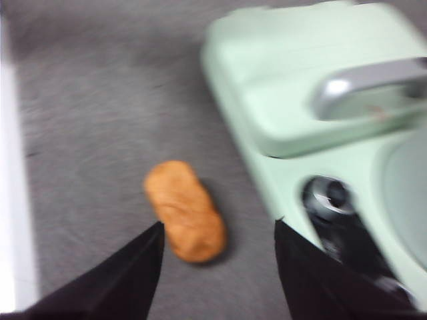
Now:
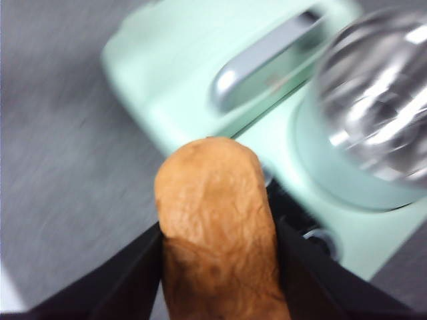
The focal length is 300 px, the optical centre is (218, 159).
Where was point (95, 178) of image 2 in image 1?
[153, 139]
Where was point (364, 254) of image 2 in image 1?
out of view
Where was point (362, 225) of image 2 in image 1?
out of view
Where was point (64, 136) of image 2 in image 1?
[138, 89]
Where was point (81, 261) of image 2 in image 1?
[107, 213]
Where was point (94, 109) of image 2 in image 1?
[176, 78]
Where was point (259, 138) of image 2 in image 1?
[344, 162]
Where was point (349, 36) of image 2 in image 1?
out of view
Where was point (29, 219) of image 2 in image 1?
[72, 150]
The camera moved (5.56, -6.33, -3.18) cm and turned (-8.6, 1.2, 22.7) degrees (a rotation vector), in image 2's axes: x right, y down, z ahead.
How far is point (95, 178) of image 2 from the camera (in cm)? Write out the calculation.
Match in image 1: (153, 139)
Lens distortion: small
With the camera's turn undone = (153, 139) rotated by (8.6, -1.2, -22.7) degrees = (134, 123)
Parallax in y = 123 - 178 = -55 px
Pixels from centre = 123 - 159 = -36 px
Depth = (focal length * move down - pixels from centre * move ahead) / parallax = (300 * (-6.33) - (-36) * (-3.18)) / (-55) = (-1899 - 114.48) / (-55) = -2013.48 / (-55) = 36.6 cm
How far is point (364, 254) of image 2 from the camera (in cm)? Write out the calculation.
Match in image 1: out of view, so can't triangulate
Estimated depth ≈ 27.6 cm
